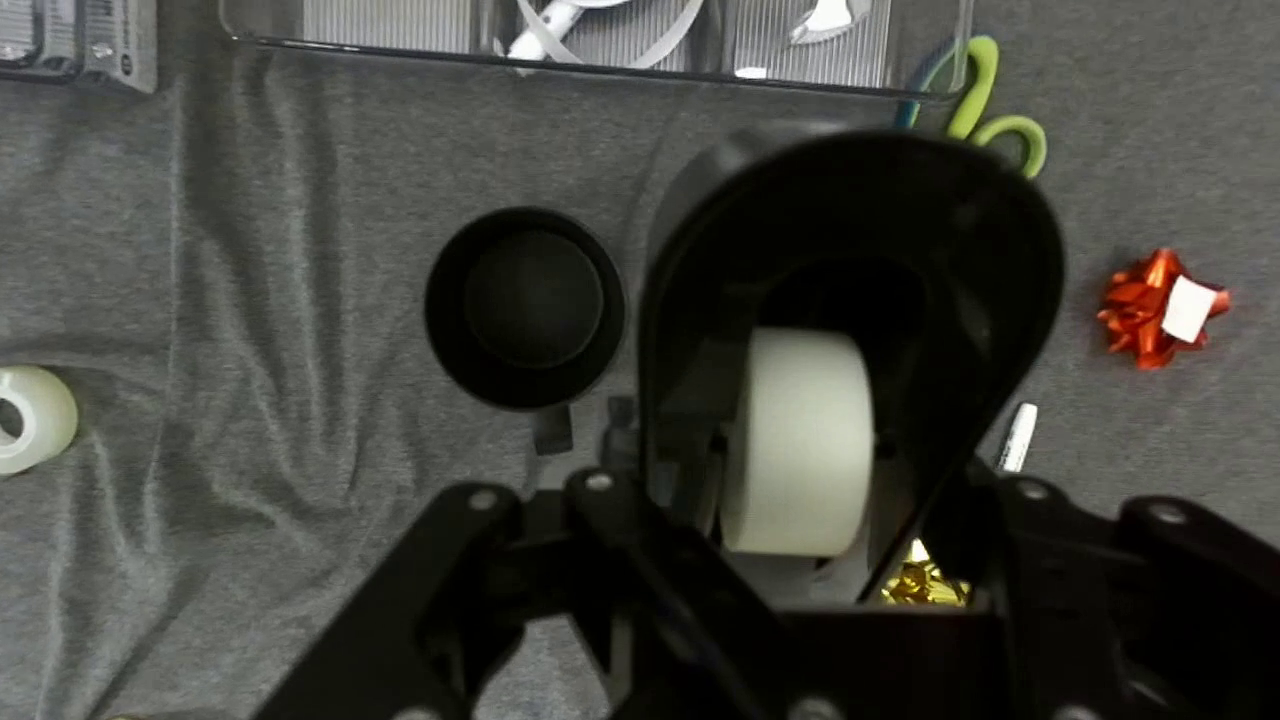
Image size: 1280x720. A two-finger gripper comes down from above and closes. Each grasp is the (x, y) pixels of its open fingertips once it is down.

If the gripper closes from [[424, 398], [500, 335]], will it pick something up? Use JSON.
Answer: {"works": true}

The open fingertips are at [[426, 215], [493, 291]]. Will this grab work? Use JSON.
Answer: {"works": true}

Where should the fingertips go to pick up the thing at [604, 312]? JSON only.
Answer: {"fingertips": [[405, 356], [593, 423]]}

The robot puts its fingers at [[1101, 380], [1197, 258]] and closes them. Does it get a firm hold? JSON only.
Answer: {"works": true}

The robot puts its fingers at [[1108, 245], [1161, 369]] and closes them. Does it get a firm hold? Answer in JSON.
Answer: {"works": true}

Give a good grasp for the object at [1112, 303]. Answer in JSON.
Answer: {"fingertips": [[1124, 381], [1158, 232]]}

